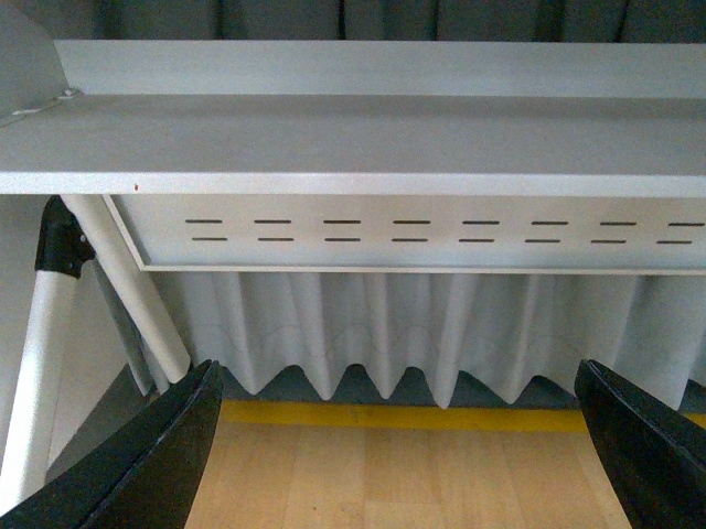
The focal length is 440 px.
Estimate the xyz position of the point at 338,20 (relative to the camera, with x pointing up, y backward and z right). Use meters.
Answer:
(0.307, -0.536, -0.018)

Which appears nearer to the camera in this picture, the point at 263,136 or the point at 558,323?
the point at 263,136

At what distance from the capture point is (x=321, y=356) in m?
0.74

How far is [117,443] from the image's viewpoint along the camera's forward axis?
0.237ft

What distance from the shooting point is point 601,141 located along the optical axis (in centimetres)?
43.0

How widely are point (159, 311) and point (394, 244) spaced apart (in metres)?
0.35

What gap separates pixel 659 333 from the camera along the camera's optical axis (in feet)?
2.23

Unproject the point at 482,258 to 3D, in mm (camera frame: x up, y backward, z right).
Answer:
(17, -591, 174)

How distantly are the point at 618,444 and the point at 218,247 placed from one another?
554 millimetres

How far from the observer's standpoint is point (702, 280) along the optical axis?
24.70 inches

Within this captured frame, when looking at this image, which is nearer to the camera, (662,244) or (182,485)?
(182,485)

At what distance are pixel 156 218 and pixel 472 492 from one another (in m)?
0.60

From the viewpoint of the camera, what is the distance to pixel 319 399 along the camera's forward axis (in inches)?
33.33

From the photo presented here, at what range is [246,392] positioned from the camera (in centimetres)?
83.5

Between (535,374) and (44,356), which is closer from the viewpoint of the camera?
(44,356)

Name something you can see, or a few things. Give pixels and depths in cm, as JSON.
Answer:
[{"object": "black joint", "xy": [61, 236], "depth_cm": 51.7}]

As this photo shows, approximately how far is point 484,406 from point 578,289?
0.977ft

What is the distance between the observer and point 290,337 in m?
0.77
